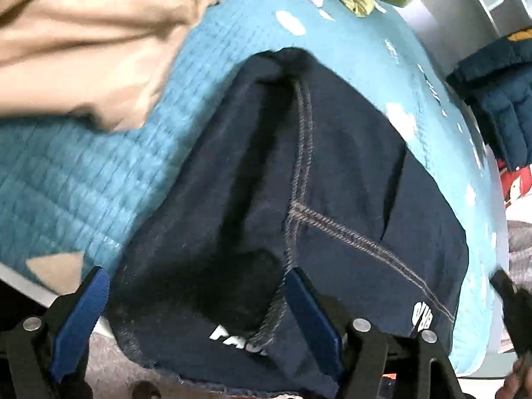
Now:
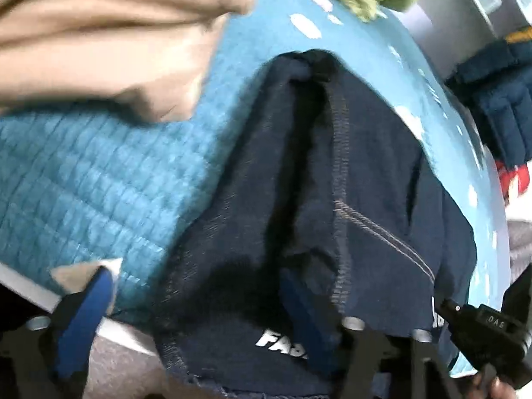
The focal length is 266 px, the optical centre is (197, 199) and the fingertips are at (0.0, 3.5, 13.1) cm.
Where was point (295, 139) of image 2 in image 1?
[259, 140]
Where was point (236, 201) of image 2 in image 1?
[187, 202]
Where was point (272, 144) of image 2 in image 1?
[233, 145]
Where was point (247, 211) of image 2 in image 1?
[199, 211]
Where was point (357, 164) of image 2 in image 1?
[324, 164]
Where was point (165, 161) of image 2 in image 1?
[125, 164]
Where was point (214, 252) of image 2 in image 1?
[164, 249]
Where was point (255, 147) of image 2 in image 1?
[213, 150]
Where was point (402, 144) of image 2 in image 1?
[383, 143]
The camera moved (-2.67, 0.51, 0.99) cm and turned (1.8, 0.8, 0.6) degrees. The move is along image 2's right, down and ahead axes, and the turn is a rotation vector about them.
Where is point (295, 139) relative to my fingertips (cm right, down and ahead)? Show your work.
Same point in image 1: (259, 140)
Lens distortion: too large to triangulate
Depth by eye ~ 16.3 cm
Right of the camera ~ 6.5 cm
Down from the camera ~ -3.9 cm
From the fingertips = (right, down, depth) - fingertips = (6.5, -3.9, 16.3) - (0.0, 3.5, 13.1) = (6.5, -7.4, 3.2) cm
If I closed now, would that point be between the fingertips? no
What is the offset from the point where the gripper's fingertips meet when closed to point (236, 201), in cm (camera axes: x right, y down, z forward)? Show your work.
Same point in image 1: (187, 202)
Lens distortion: small
With the camera's turn undone = (187, 202) rotated by (-1.8, -0.8, -0.6) degrees = (183, 210)
Shift in x = 183 - 236 = -53 px
Pixels from centre = 183 - 197 = -14 px
Depth = (focal length * move right - pixels from centre * move ahead) / shift = (266 * (-2.67) - (-14) * 0.99) / (-53) = (-710.22 - (-13.86)) / (-53) = -696.36 / (-53) = 13.1 cm
Right of the camera = (x - centre x) * depth / focal length = (236 - 197) * 13.1 / 266 = 1.9 cm
Down from the camera = (y - centre y) * depth / focal length = (201 - 199) * 13.1 / 266 = 0.1 cm
From the fingertips = (right, down, depth) - fingertips = (1.9, 0.1, 13.1) - (0.0, 3.5, 13.1) = (1.9, -3.4, 0.0) cm
If I closed now, would that point be between the fingertips? no
